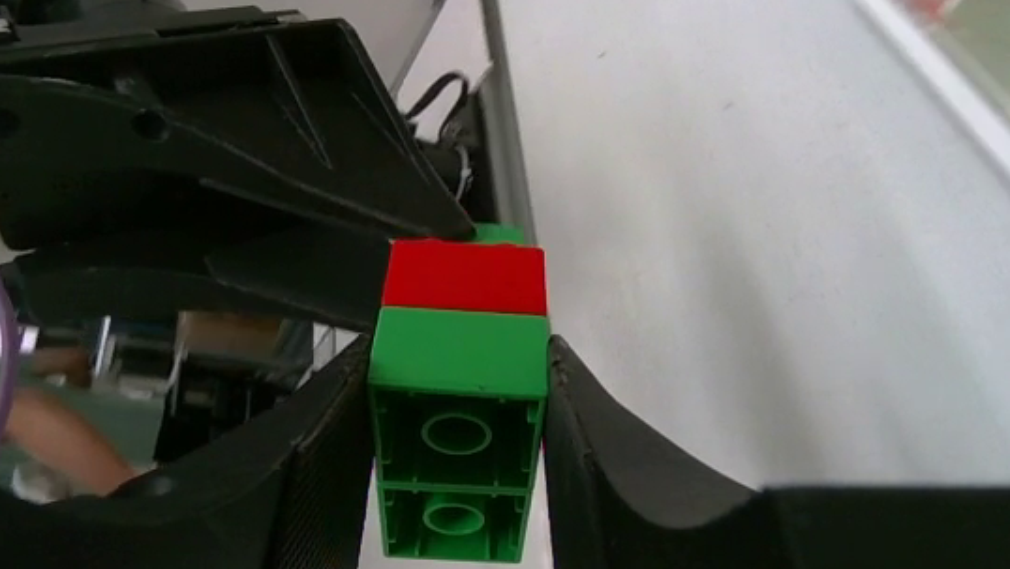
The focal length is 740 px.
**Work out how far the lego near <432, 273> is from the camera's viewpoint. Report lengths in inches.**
5.7 inches

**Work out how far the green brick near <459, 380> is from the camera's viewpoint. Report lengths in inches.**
5.0 inches

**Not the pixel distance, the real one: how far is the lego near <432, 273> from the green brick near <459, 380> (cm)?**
2.7 centimetres

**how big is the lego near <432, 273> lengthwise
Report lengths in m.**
0.031 metres

